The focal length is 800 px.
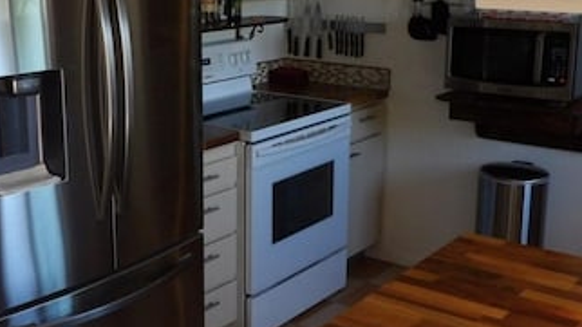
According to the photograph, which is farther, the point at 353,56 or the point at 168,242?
the point at 353,56

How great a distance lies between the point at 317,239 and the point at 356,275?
0.63 metres

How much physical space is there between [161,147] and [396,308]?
1.11 metres

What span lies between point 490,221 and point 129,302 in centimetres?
190

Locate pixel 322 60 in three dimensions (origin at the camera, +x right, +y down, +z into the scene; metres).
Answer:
(0.17, -0.56, 4.37)

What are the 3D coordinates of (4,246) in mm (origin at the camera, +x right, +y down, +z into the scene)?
(-784, 229, 2151)

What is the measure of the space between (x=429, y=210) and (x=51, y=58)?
8.42 ft

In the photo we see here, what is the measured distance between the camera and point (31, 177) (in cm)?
223

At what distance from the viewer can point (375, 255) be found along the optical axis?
4482 millimetres

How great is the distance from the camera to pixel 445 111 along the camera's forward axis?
404 centimetres

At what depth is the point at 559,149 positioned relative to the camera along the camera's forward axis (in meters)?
3.79

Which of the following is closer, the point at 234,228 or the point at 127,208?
the point at 127,208

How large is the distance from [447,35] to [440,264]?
2.02 meters

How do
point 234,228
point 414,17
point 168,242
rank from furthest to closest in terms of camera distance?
point 414,17, point 234,228, point 168,242

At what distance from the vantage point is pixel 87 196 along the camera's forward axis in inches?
91.5

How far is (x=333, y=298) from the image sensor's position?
3.93 m

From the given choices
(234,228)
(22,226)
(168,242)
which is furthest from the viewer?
(234,228)

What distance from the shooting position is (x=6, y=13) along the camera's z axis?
1999 millimetres

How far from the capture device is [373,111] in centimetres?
412

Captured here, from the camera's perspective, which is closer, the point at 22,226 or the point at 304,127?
the point at 22,226

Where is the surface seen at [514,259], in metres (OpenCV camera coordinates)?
(0.53, 0.23, 2.00)

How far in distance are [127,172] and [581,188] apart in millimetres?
2271

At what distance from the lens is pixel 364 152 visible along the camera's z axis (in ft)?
13.5
